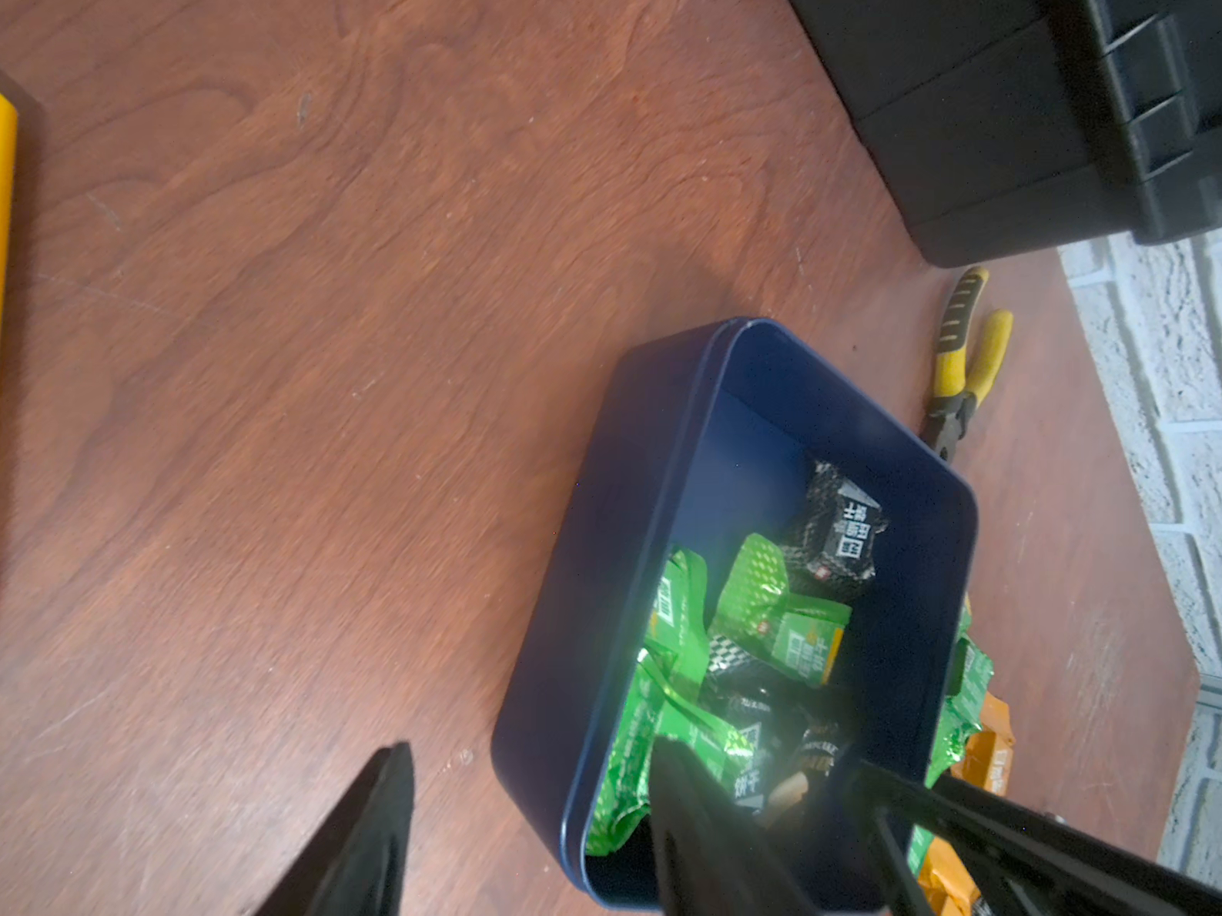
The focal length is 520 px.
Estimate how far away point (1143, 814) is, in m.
0.54
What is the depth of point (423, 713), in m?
0.18
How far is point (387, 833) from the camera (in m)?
0.08
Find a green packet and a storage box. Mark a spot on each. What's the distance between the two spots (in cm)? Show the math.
Green packet: pixel (785, 625), depth ≈ 23.5 cm
Storage box: pixel (724, 487), depth ≈ 24.6 cm
Difference in the image plane ≈ 6.3 cm
Depth difference = 24.6 − 23.5 = 1.1 cm
Total distance = √(difference in the image plane² + depth difference²) = √(6.3² + 1.1²) = 6.4 cm
